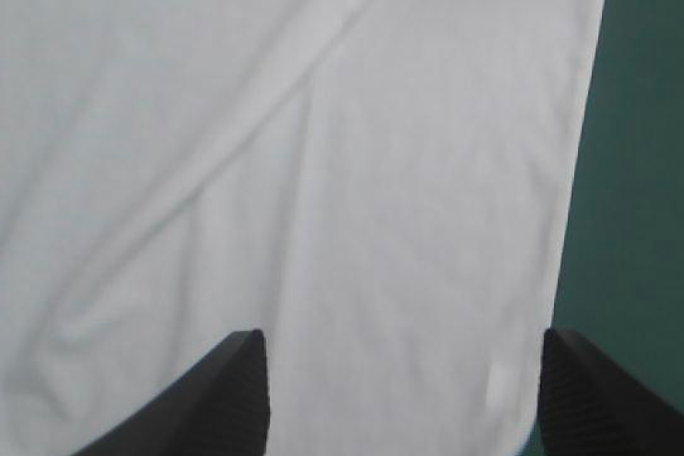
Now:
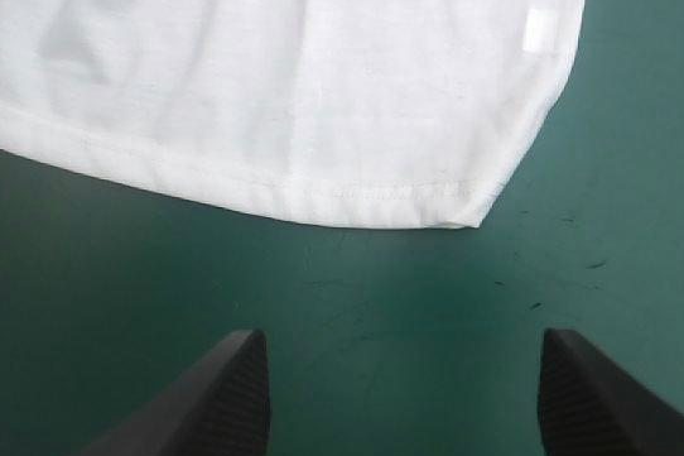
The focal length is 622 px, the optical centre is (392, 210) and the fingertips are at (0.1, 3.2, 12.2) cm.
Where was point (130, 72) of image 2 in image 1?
[91, 408]
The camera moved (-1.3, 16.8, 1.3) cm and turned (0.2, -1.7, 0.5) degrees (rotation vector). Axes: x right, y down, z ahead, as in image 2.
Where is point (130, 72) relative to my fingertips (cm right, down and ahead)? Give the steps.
Match in image 1: (91, 408)
Lens distortion: small
With the camera's turn undone = (91, 408) rotated by (-0.2, 1.7, -0.5) degrees = (115, 410)
Parallax in y = 410 - 72 = 338 px
Pixels from centre = 410 - 210 = 200 px
Depth = (focal length * move down - pixels from centre * move ahead) / parallax = (622 * 16.8 - 200 * 1.3) / 338 = (10449.6 - 260) / 338 = 10189.6 / 338 = 30.1 cm
Right of the camera = (x - centre x) * depth / focal length = (130 - 392) * 30.1 / 622 = -12.7 cm
Down from the camera = (y - centre y) * depth / focal length = (72 - 210) * 30.1 / 622 = -6.7 cm
Offset = (right, down, depth) - fingertips = (-12.7, -6.7, 30.1) - (0.1, 3.2, 12.2) = (-12.8, -9.9, 17.9) cm
Between the fingers? no
